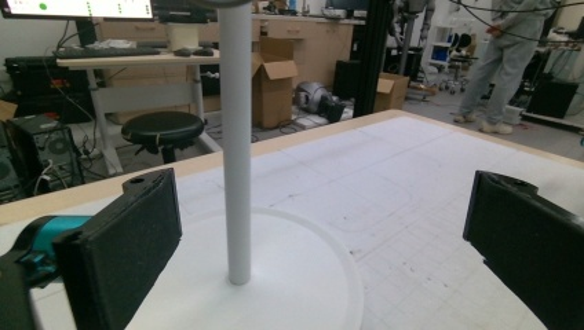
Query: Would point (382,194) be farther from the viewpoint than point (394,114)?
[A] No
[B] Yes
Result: [A] No
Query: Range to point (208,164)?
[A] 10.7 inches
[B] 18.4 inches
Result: [B] 18.4 inches
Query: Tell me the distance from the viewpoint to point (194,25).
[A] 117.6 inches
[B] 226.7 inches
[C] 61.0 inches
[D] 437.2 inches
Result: [C] 61.0 inches
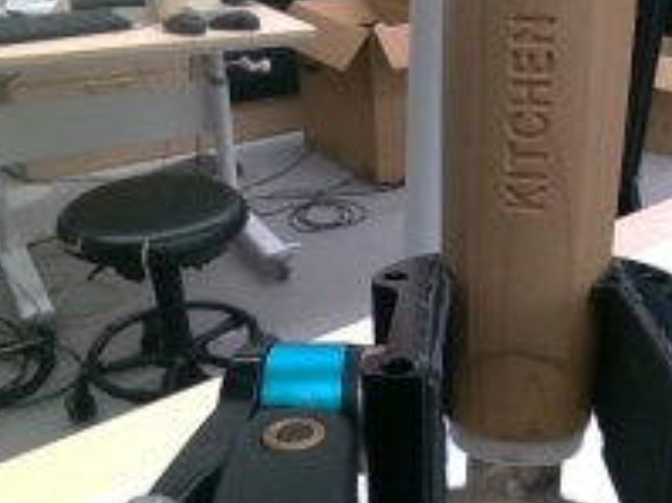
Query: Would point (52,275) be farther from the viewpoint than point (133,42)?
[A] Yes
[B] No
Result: [A] Yes
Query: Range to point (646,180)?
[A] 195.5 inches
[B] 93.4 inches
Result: [B] 93.4 inches
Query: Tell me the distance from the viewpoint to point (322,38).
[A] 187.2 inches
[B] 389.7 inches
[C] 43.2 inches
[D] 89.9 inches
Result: [D] 89.9 inches
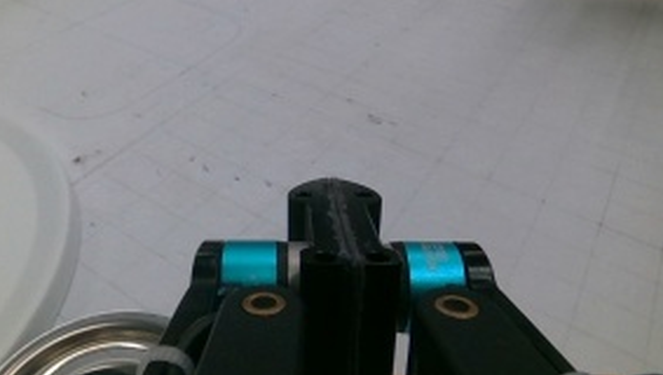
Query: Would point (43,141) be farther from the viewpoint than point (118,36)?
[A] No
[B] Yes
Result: [A] No
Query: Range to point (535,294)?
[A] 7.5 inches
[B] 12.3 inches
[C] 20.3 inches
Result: [A] 7.5 inches
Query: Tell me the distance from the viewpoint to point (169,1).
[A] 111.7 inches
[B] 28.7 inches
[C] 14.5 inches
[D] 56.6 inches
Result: [C] 14.5 inches
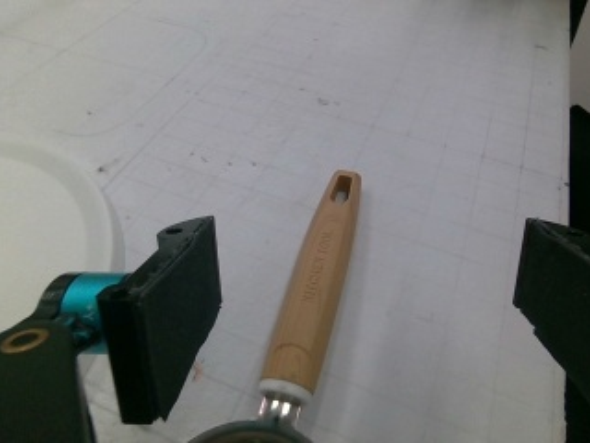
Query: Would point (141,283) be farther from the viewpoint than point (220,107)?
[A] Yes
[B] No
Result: [B] No
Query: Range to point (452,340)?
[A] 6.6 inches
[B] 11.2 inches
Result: [A] 6.6 inches
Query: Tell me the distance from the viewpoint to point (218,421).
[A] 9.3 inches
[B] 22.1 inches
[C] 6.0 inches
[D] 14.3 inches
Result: [C] 6.0 inches
